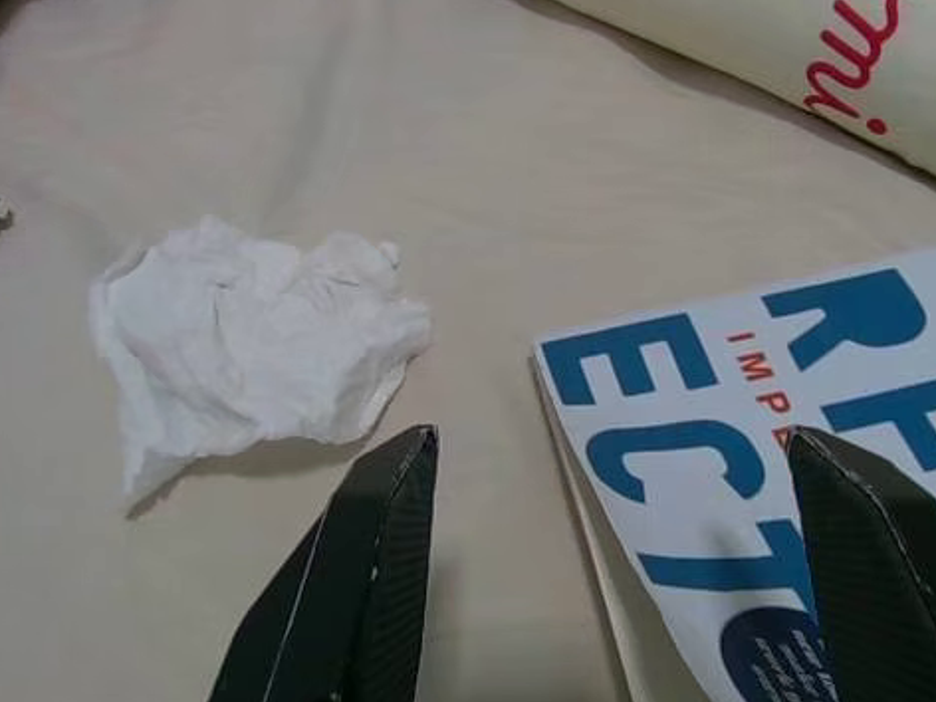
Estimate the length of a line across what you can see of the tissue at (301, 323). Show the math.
Physical size ~ 8.3 cm
Edge pixels: (115, 379), (404, 293)
Size in the image = sqrt((404 - 115)**2 + (379 - 293)**2) = 302 px
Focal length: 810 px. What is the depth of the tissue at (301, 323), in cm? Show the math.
Depth = focal length * physical size / size in the image = 810 * 8.3 / 302 = 22.3 cm
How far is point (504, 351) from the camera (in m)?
0.231
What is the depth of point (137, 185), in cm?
27.2
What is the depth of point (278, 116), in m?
0.297
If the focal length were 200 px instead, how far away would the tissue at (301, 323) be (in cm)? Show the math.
Depth = focal length * physical size / size in the image = 200 * 8.3 / 302 = 5.5 cm
